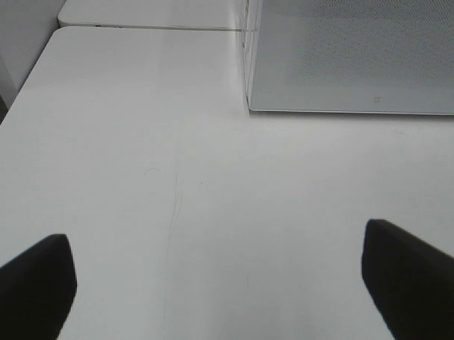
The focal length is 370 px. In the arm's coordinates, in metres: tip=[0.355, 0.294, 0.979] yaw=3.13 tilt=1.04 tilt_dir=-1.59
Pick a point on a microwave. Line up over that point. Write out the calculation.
Microwave: pixel (363, 56)
Spot straight below the gripper: below the picture
Offset right in the picture ≈ 0.185 m
Offset up in the picture ≈ 0.342 m
Picture right, in the arm's axes = (cos(yaw), sin(yaw)) = (cos(3.13), sin(3.13)) = (-1.000, 0.012)
Picture up, in the arm's axes = (-sin(yaw), cos(yaw)) = (-0.012, -1.000)
Move = offset right · picture right + offset up · picture up = 0.185 · (-1.000, 0.012) + 0.342 · (-0.012, -1.000) = (-0.189, -0.340) m
Target = tip + move = (0.355, 0.294) + (-0.189, -0.340) = (0.166, -0.046) m
Length of the move = √((-0.189)² + (-0.340)²) = 0.389 m
Lined up before moving (within 0.02 m)? 0.389 ≥ 0.02, so no
